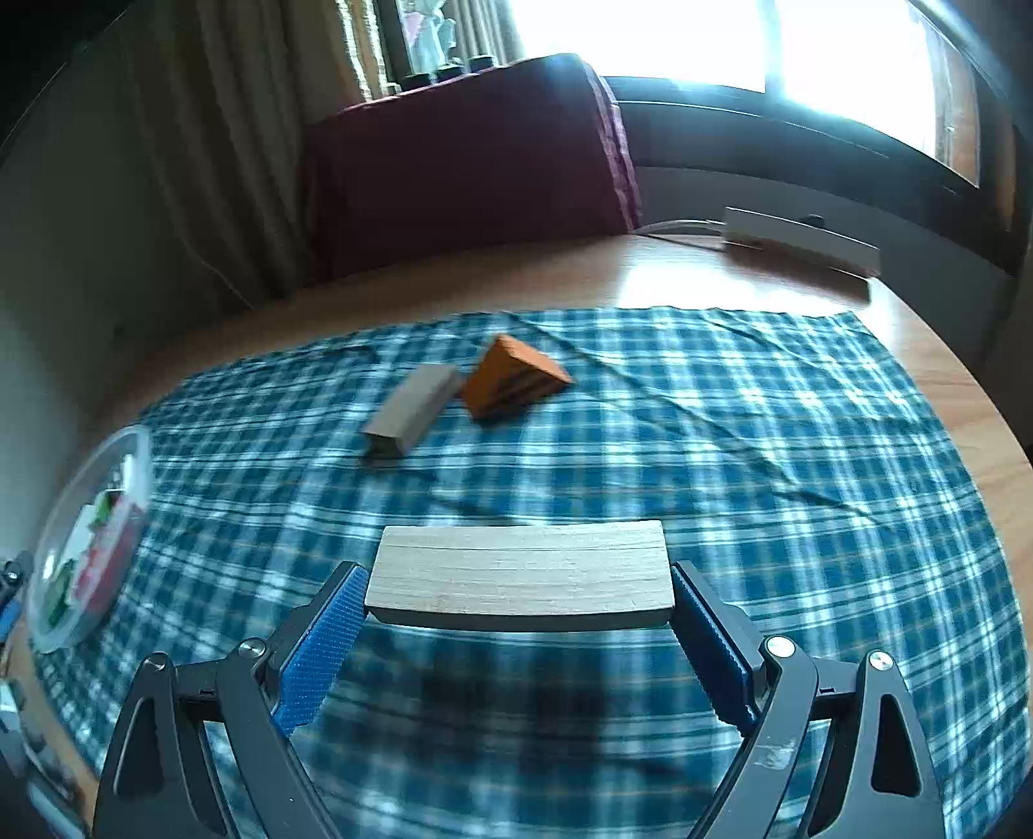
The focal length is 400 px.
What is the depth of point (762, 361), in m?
0.209
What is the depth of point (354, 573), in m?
0.102
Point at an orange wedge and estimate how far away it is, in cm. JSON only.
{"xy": [512, 381], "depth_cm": 20.2}
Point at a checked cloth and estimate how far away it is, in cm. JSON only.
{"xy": [742, 439], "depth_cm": 16.9}
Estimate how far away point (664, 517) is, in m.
0.151
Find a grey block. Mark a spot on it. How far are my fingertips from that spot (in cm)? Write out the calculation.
Where the fingertips would meet: pixel (521, 560), depth: about 12.9 cm
Grey block: pixel (410, 409), depth: about 19.9 cm
Forward = object depth - fingertip depth = 19.9 - 12.9 = 7.0 cm
Right of the fingertips: about -5.6 cm
Down from the fingertips: about -5.8 cm
Total distance = sqrt(forward^2 + right^2 + down^2) = sqrt(7.0^2 + (-5.6)^2 + (-5.8)^2) = 10.7 cm
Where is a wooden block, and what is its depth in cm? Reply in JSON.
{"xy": [520, 570], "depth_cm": 10.7}
